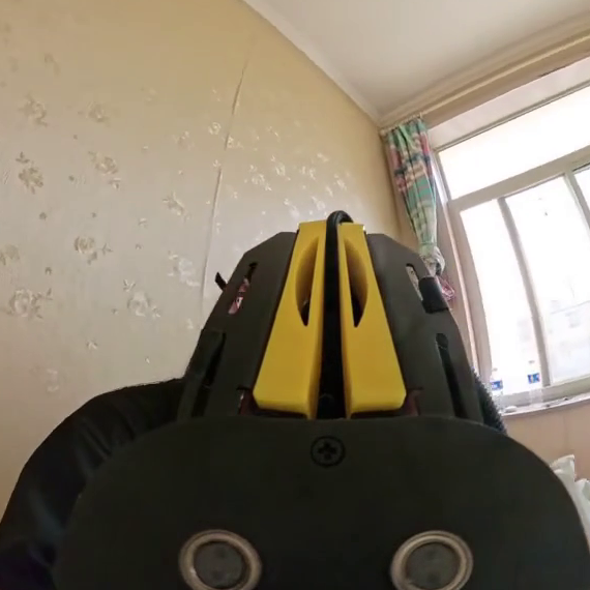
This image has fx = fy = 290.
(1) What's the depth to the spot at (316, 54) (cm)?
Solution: 144 cm
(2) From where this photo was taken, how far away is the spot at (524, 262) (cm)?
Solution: 141 cm
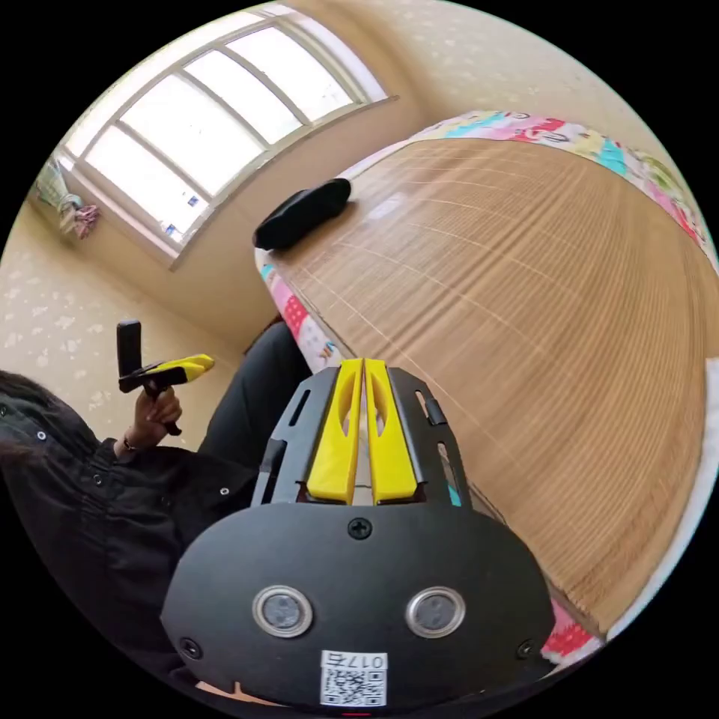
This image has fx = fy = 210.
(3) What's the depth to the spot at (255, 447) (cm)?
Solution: 30 cm
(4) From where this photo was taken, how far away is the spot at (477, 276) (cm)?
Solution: 21 cm
